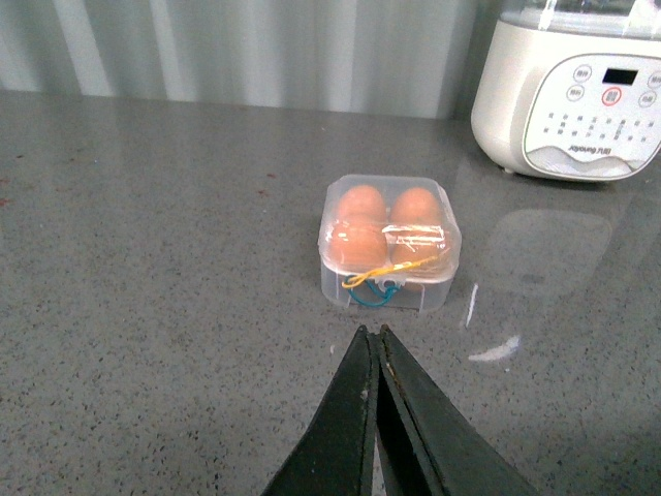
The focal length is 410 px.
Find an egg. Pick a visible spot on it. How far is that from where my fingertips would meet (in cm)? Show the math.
Where the fingertips would meet: at (366, 341), depth ≈ 10.2 cm
Egg: at (364, 200), depth ≈ 32.5 cm
Ahead = object depth - fingertip depth = 32.5 - 10.2 = 22.3 cm
Right of the fingertips ≈ 1.8 cm
Down from the fingertips ≈ -6.4 cm
Total distance = √(ahead² + right² + down²) = √(22.3² + 1.8² + (-6.4)²) = 23.3 cm
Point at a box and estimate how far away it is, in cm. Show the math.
Pixel: (388, 231)
Edges: (318, 238), (459, 246)
Size in the image = √((459 - 318)² + (246 - 238)²) = 141 px
True size ≈ 9.9 cm
Depth = focal length · true size / size in the image = 410 · 9.9 / 141 = 28.8 cm
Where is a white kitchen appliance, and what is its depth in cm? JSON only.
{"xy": [568, 105], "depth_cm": 44.3}
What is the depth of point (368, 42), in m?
0.665
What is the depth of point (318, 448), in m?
0.062
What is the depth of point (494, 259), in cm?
36.9
